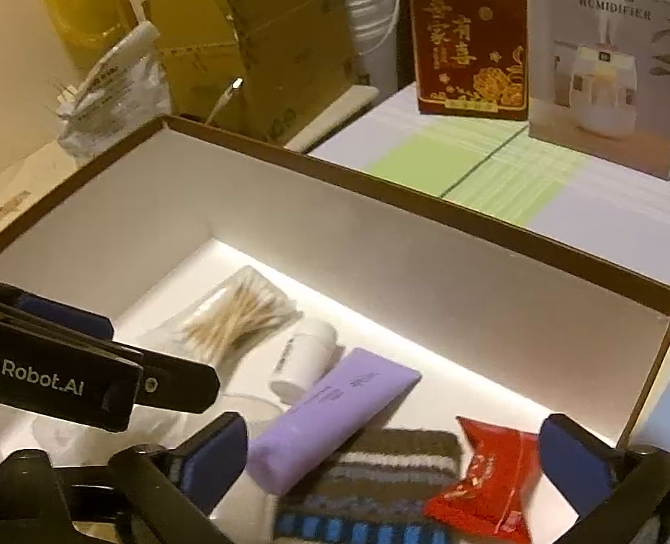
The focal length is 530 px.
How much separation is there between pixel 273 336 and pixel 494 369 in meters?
0.14

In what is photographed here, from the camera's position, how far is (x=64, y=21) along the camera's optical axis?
121.6 cm

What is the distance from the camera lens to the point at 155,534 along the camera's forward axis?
0.07 metres

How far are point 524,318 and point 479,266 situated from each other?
32mm

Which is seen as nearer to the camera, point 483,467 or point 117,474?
point 117,474

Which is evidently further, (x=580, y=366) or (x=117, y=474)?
(x=580, y=366)

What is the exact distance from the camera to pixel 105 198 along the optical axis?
1.138 ft

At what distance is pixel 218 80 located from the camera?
105.4cm

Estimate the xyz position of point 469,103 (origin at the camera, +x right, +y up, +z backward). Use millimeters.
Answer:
(123, 159, -478)

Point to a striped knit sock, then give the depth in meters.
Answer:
(374, 507), 0.227 meters

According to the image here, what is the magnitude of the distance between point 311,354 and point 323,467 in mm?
70

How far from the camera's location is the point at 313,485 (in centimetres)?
24.3

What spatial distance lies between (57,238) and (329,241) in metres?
0.18

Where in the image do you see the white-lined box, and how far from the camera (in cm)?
[323, 196], 28.1 cm

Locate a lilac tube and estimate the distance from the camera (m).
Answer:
(332,419), 0.257 m

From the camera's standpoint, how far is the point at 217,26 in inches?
38.15

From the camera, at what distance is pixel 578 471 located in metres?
0.10

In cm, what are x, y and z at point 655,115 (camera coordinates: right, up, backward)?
(24.2, 12.4, -34.9)

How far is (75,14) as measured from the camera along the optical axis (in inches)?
46.95

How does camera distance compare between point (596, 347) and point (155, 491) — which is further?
point (596, 347)
